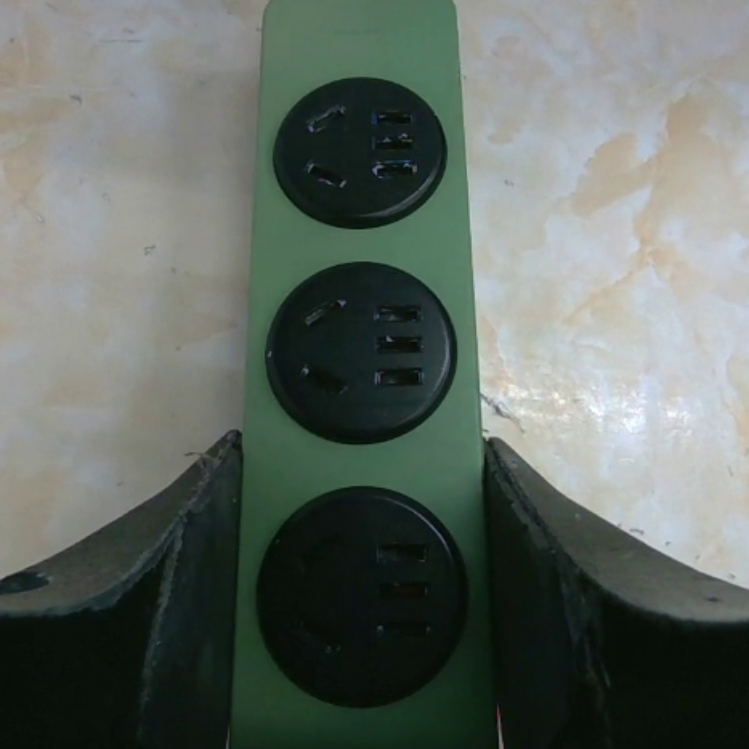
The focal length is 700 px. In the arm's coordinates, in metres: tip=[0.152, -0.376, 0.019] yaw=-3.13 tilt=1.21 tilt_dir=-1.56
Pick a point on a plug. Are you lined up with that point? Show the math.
Plug: pixel (361, 135)
Going straight down, the gripper lands at: (365, 453)
Offset right in the picture ≈ 0.000 m
Offset up in the picture ≈ 0.063 m
Picture right, in the arm's axes = (cos(yaw), sin(yaw)) = (cos(-3.13), sin(-3.13)) = (-1.000, -0.012)
Picture up, in the arm's axes = (-sin(yaw), cos(yaw)) = (0.012, -1.000)
Move = offset right × picture right + offset up × picture up = 0.000 × (-1.000, -0.012) + 0.063 × (0.012, -1.000) = (0.001, -0.063) m
Target = tip + move = (0.152, -0.376) + (0.001, -0.063) = (0.153, -0.439) m
Distance to move = √(0.001² + (-0.063)²) = 0.063 m
Lined up (within 0.02 m)? 0.063 ≥ 0.02, so no
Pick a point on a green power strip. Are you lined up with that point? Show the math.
Green power strip: pixel (371, 28)
Going straight down, the gripper lands at: (365, 453)
Offset right in the picture ≈ 0.002 m
Offset up in the picture ≈ 0.094 m
Picture right, in the arm's axes = (cos(yaw), sin(yaw)) = (cos(-3.13), sin(-3.13)) = (-1.000, -0.012)
Picture up, in the arm's axes = (-sin(yaw), cos(yaw)) = (0.012, -1.000)
Move = offset right × picture right + offset up × picture up = 0.002 × (-1.000, -0.012) + 0.094 × (0.012, -1.000) = (-0.001, -0.094) m
Target = tip + move = (0.152, -0.376) + (-0.001, -0.094) = (0.151, -0.470) m
Distance to move = √((-0.001)² + (-0.094)²) = 0.094 m
Lined up (within 0.02 m)? 0.094 ≥ 0.02, so no
